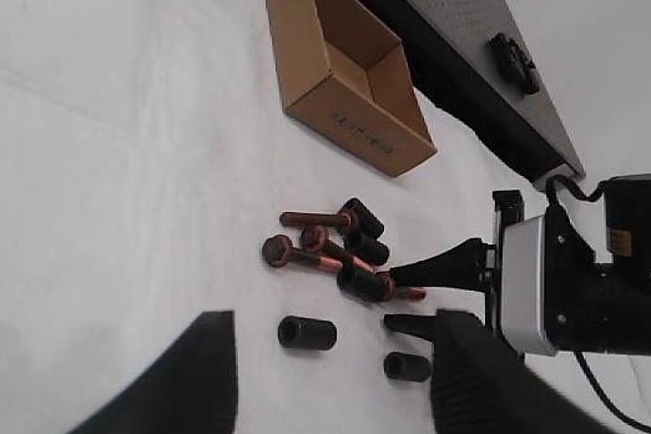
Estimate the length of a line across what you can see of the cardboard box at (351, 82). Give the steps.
True size ≈ 18.4 cm
Opposite edges: (267, 7), (432, 154)
Size in pixels = √((432 - 267)² + (154 - 7)²) = 221 px
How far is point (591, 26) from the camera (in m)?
1.040
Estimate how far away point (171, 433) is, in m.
0.077
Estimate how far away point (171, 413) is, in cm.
8.0
